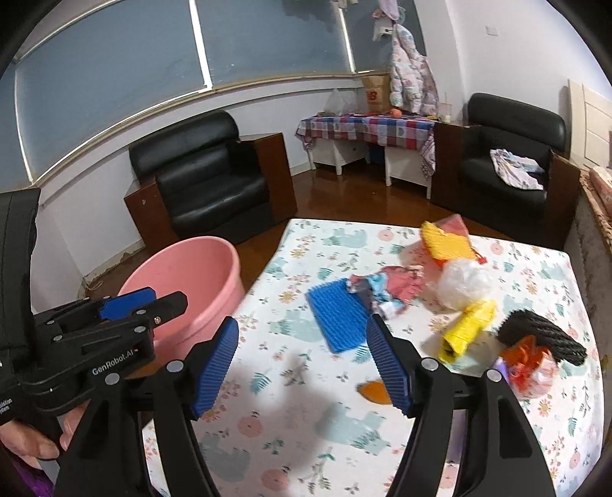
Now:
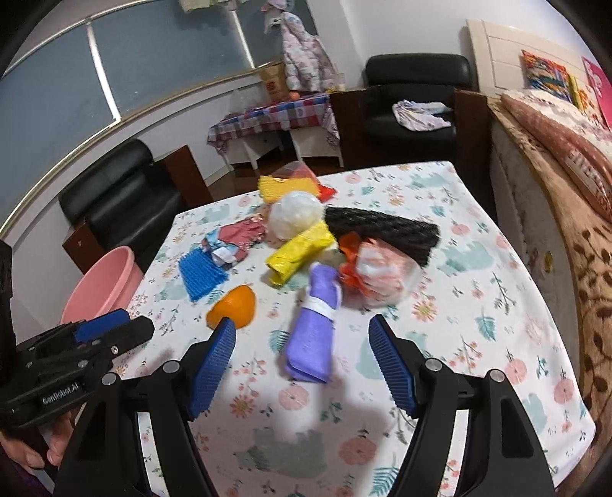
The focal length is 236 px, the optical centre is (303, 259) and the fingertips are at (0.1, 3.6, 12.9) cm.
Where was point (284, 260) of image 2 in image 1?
[459, 340]
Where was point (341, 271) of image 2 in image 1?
[517, 370]
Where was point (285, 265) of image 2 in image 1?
[460, 345]
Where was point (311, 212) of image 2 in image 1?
[488, 292]
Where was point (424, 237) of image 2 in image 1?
[578, 358]
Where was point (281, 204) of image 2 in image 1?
[463, 274]
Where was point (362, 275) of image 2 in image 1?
[533, 379]
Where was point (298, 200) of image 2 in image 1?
[480, 277]
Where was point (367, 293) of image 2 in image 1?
[521, 389]
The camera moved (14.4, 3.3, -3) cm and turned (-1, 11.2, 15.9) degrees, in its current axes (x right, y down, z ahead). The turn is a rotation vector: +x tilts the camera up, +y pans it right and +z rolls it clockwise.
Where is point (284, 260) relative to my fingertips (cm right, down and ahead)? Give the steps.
Same point in image 1: (459, 340)
Lens distortion: too large to triangulate
Depth ≈ 22.9 cm
Right of the camera = (x - centre x) * depth / focal length = (284 - 303) * 22.9 / 236 = -1.8 cm
Down from the camera = (y - centre y) * depth / focal length = (260 - 259) * 22.9 / 236 = 0.1 cm
Offset = (right, down, depth) - fingertips = (-1.8, 0.1, 22.9) - (0.1, 3.6, 12.9) = (-1.9, -3.5, 10.0) cm
Is that point where the fingertips would close? no
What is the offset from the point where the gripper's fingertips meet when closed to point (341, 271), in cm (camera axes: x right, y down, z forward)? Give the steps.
Same point in image 1: (517, 370)
Lens distortion: too large to triangulate
Depth ≈ 18.6 cm
Right of the camera = (x - centre x) * depth / focal length = (341 - 303) * 18.6 / 236 = 3.0 cm
Down from the camera = (y - centre y) * depth / focal length = (271 - 259) * 18.6 / 236 = 0.9 cm
Offset = (right, down, depth) - fingertips = (3.0, 0.9, 18.6) - (0.1, 3.6, 12.9) = (2.9, -2.7, 5.7) cm
Is that point where the fingertips would close? no
